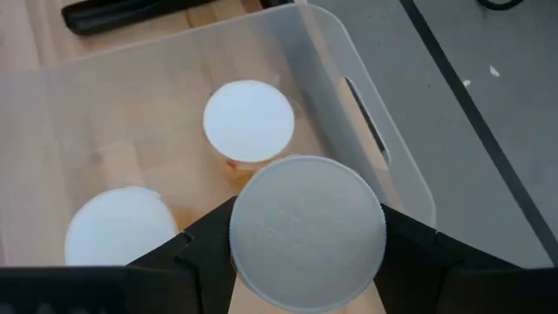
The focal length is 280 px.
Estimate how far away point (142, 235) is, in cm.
13.9
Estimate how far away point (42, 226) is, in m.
0.18
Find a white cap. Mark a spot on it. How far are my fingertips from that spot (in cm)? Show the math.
Where the fingertips would meet: pixel (305, 207), depth: about 10.9 cm
White cap: pixel (248, 116), depth: about 14.1 cm
Ahead = object depth - fingertip depth = 14.1 - 10.9 = 3.2 cm
Right of the fingertips: about -2.5 cm
Down from the fingertips: about -4.0 cm
Total distance = sqrt(ahead^2 + right^2 + down^2) = sqrt(3.2^2 + (-2.5)^2 + (-4.0)^2) = 5.7 cm
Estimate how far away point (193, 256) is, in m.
0.06
